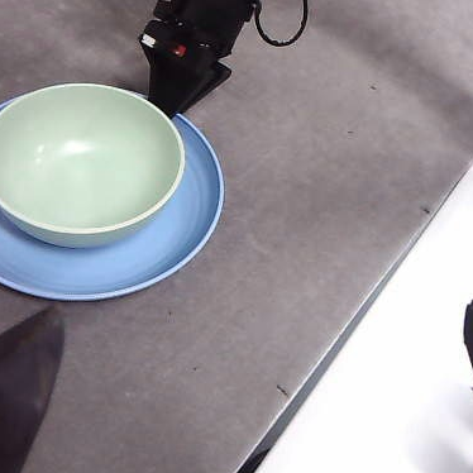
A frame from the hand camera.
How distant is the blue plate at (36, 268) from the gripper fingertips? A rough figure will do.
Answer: 32 centimeters.
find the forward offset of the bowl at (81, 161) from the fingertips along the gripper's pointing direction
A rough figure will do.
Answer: 33 centimeters.
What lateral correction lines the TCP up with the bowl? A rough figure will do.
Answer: Left by 15 centimeters.
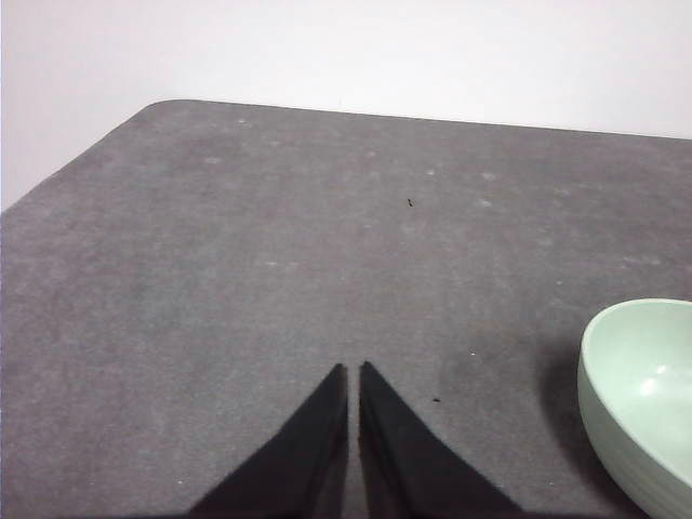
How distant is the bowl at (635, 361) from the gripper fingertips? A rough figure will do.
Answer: 21 centimeters.
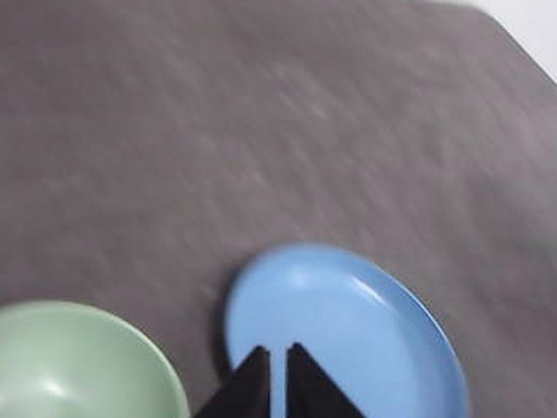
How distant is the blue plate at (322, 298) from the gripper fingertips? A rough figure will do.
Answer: 43 centimeters.
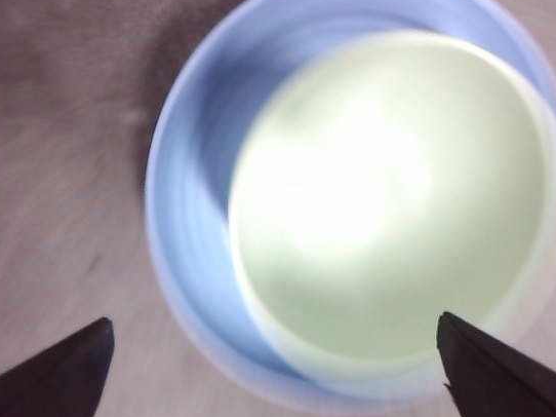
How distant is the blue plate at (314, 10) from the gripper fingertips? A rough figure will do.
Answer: 14 centimeters.
